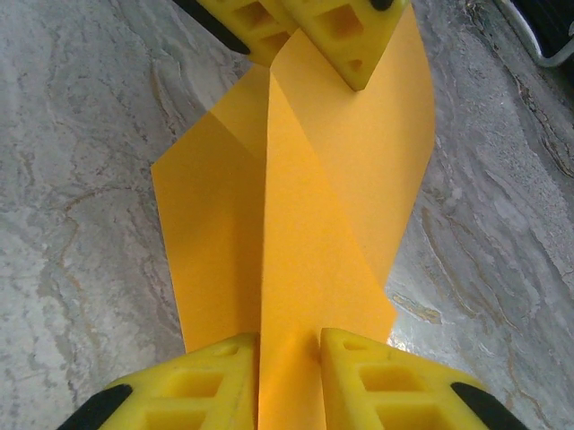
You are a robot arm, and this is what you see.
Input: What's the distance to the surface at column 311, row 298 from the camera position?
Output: around 9.1 centimeters
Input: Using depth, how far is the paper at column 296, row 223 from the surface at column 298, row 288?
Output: around 1.6 centimeters
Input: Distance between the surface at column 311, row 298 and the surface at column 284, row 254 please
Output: around 1.7 centimeters
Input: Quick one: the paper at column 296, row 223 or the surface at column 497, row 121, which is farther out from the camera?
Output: the surface at column 497, row 121
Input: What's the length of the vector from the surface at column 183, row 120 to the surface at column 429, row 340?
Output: around 13.0 centimeters
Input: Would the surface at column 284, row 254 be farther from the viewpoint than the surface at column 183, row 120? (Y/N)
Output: N
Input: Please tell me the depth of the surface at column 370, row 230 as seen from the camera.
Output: around 12.5 centimeters
